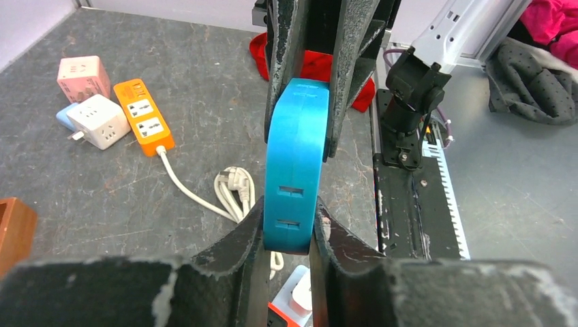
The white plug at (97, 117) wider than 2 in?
Yes
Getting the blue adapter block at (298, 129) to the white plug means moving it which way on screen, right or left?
Left
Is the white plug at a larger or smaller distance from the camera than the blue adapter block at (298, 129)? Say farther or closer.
Farther
